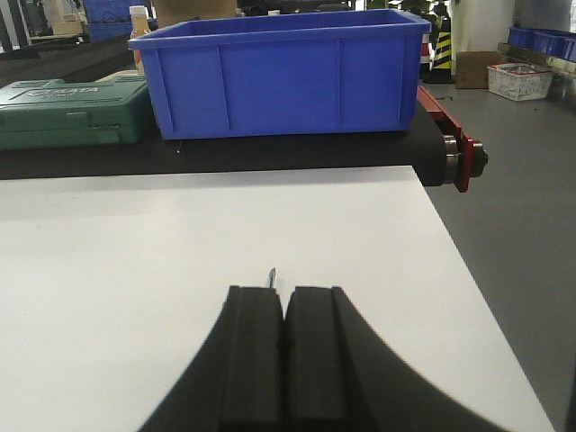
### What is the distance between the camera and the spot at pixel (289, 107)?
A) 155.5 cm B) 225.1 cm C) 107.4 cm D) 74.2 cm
D) 74.2 cm

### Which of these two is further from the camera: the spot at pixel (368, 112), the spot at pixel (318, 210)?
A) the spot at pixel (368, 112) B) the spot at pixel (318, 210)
A) the spot at pixel (368, 112)

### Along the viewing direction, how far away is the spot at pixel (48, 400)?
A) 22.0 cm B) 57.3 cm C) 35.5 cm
C) 35.5 cm

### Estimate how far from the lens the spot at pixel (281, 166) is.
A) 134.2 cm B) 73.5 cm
B) 73.5 cm

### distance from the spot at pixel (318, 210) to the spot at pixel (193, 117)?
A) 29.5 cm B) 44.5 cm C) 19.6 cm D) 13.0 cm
A) 29.5 cm

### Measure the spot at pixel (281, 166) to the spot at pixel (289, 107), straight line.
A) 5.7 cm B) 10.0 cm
B) 10.0 cm

